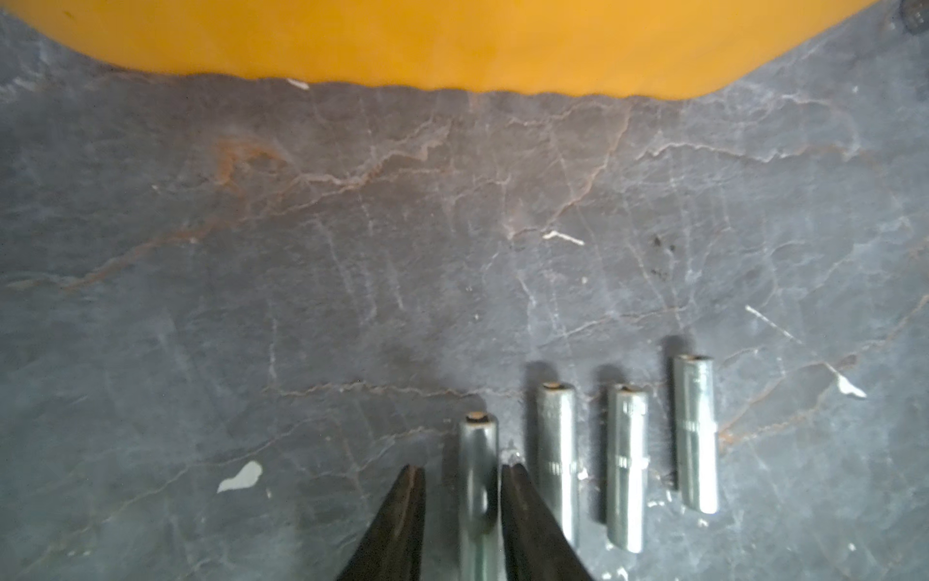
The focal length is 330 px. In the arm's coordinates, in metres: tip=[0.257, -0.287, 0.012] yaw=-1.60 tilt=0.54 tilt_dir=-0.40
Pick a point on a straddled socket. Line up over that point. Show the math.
Straddled socket: at (477, 453)
Going straight down, the gripper lands at: (461, 477)
Offset right in the picture ≈ 0.004 m
Offset up in the picture ≈ 0.007 m
Picture right, in the arm's axes = (cos(yaw), sin(yaw)) = (cos(-1.60), sin(-1.60)) = (-0.029, -1.000)
Picture up, in the arm's axes = (-sin(yaw), cos(yaw)) = (1.000, -0.029)
Move = offset right × picture right + offset up × picture up = 0.004 × (-0.029, -1.000) + 0.007 × (1.000, -0.029) = (0.007, -0.004) m
Target = tip + move = (0.257, -0.287) + (0.007, -0.004) = (0.264, -0.291) m
Distance to move = √(0.007² + (-0.004)²) = 0.008 m
Already lined up (within 0.02 m)? 0.008 < 0.02, so yes
